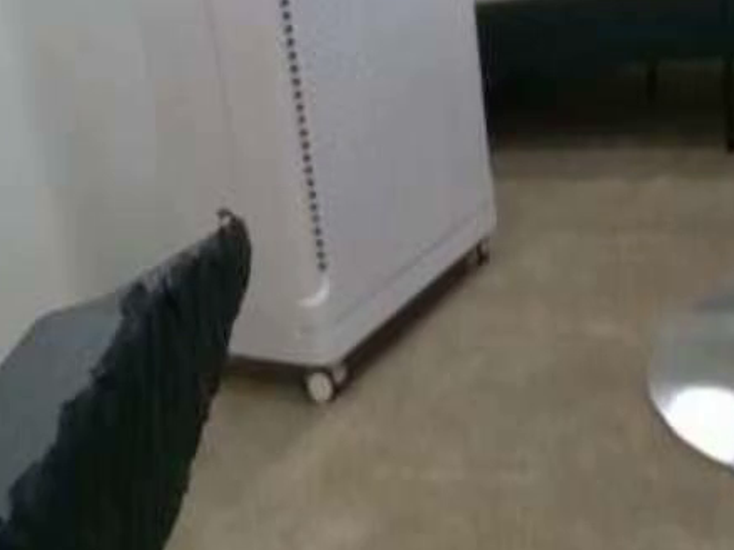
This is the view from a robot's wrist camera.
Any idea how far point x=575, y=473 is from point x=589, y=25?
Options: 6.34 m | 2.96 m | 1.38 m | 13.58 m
1.38 m
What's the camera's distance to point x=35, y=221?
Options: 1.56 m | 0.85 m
1.56 m
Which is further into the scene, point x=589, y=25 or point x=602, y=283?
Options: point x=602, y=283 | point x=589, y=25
point x=589, y=25
